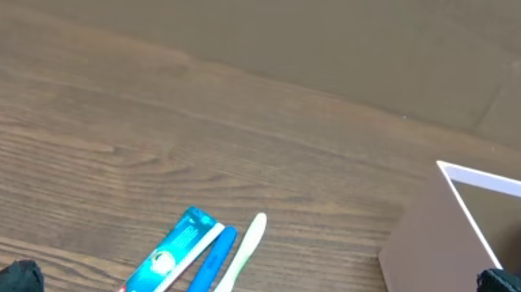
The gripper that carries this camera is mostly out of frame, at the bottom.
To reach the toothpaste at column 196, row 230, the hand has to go left.
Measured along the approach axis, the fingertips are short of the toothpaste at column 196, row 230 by 18.2 cm.
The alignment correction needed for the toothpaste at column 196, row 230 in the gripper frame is 4.7 cm to the left and 13.3 cm down.
